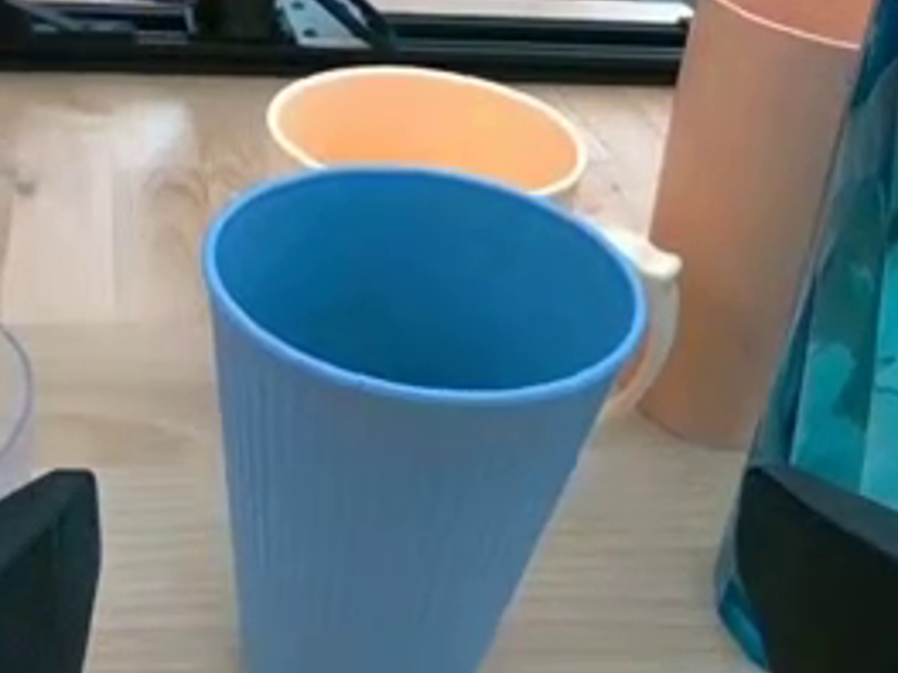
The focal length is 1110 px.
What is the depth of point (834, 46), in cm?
27.2
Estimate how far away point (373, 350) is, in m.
0.254
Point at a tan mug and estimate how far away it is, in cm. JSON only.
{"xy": [367, 114], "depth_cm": 33.0}
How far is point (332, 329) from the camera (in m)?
0.249
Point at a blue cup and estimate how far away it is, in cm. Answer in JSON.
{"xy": [428, 312], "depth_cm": 24.9}
